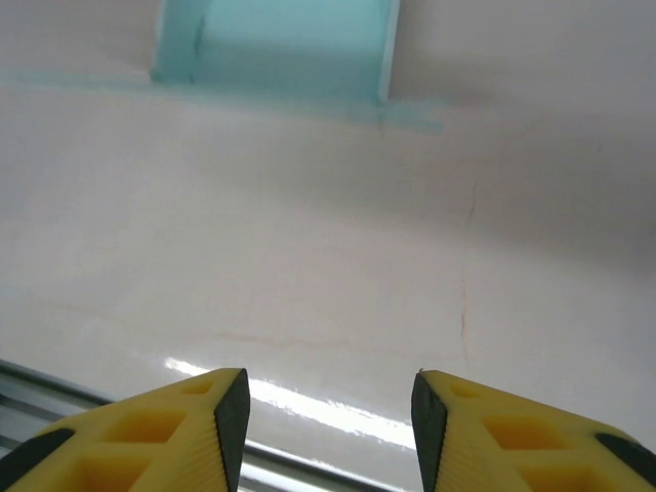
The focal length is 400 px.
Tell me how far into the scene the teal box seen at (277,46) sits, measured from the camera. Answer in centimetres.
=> ~29.6 cm.
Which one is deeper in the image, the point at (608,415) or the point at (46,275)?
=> The point at (46,275).
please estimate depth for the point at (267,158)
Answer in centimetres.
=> ~29.2 cm.
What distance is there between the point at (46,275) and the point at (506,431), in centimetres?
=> ~34.6 cm.
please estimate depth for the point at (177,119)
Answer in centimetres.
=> ~30.3 cm.
